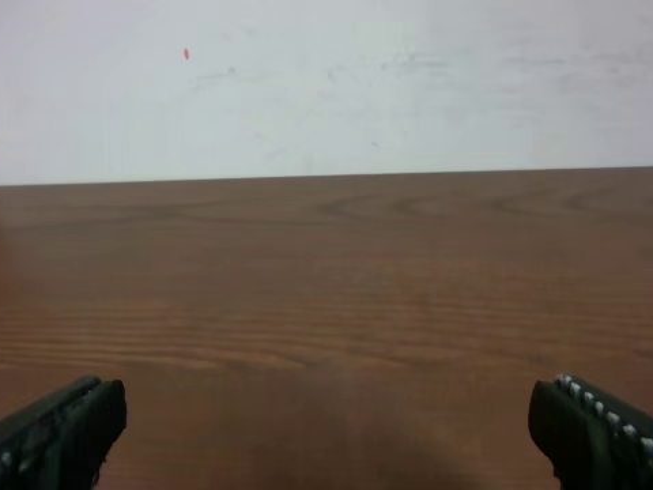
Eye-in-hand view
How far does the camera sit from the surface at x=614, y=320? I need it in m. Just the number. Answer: 0.345
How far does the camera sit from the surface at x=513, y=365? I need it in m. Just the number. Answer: 0.312
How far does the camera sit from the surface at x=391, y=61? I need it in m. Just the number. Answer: 0.541
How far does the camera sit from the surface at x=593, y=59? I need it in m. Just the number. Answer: 0.528
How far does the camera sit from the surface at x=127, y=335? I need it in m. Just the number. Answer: 0.362
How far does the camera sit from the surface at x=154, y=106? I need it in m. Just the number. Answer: 0.582
